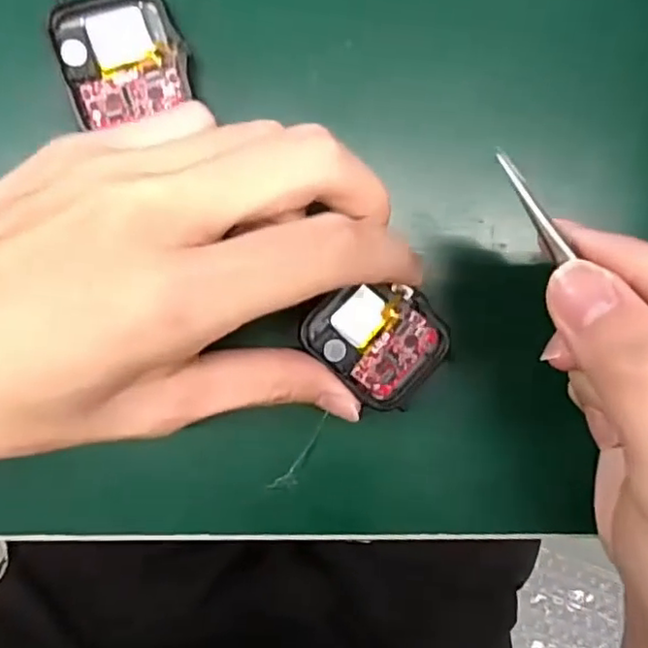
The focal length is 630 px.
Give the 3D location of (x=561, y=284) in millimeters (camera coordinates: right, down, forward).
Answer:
(61, -10, 156)

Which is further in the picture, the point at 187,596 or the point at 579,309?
the point at 187,596

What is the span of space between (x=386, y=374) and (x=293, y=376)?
3.2cm

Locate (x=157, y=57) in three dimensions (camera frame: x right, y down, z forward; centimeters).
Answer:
(-5.1, -8.3, 20.3)

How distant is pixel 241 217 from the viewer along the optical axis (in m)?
0.165

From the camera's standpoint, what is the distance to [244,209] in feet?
0.541

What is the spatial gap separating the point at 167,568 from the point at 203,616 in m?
0.036

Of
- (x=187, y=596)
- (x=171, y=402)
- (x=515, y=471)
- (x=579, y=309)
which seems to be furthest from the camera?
(x=187, y=596)

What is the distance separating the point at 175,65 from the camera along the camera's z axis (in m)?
0.203

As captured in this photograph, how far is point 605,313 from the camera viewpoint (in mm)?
149

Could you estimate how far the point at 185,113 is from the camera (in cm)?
19.0

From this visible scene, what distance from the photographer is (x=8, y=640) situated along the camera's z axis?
0.380m

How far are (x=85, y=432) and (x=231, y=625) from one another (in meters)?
0.258

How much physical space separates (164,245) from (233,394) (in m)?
0.057

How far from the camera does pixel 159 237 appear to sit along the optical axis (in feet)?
0.501

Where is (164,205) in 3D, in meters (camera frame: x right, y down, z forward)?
(-0.038, -0.028, 0.156)

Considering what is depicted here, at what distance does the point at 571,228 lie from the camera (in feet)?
0.531

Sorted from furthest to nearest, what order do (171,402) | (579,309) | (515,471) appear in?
1. (515,471)
2. (171,402)
3. (579,309)

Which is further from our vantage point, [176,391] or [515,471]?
[515,471]

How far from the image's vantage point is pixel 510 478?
0.237 meters

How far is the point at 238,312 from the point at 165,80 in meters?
0.089

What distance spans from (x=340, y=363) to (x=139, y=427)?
2.56 inches
